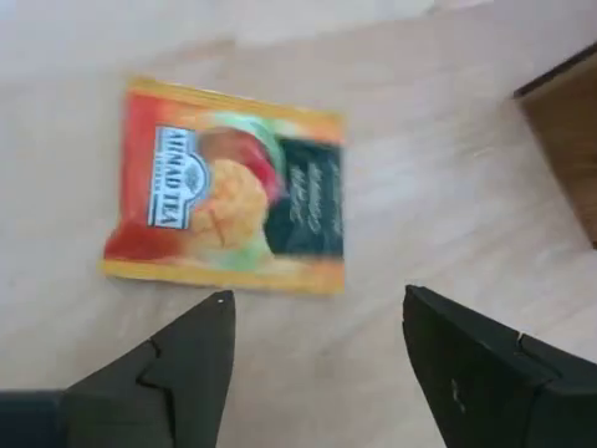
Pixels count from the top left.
I want to know how far the mango tea sachet located at (228, 187) is from the camera. Round it.
=> About 13 centimetres.
Need depth of the spot at (522, 276) from the camera. Round it.
=> The spot at (522, 276) sits about 16 centimetres away.
camera distance: the spot at (394, 52) less than the spot at (19, 36)? Return a boolean.
=> false
The spot at (348, 295) is how far from the camera? Round it.
=> That's 13 centimetres.
How far from the spot at (577, 158) is the mango tea sachet located at (228, 187)? Round it.
=> The distance is about 13 centimetres.
How far does the camera sit from the spot at (577, 158)? Round it.
=> Around 16 centimetres.
